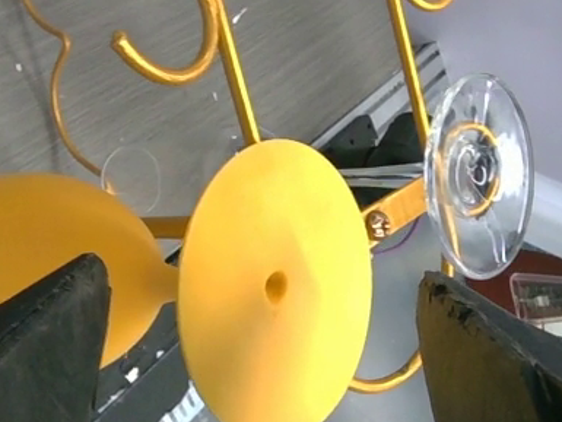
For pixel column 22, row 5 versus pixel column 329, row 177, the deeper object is pixel column 22, row 5.
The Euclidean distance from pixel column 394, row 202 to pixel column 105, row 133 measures thirty-five centimetres.
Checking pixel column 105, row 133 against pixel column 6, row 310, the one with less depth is pixel column 6, row 310.
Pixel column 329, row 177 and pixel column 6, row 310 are nine centimetres apart.
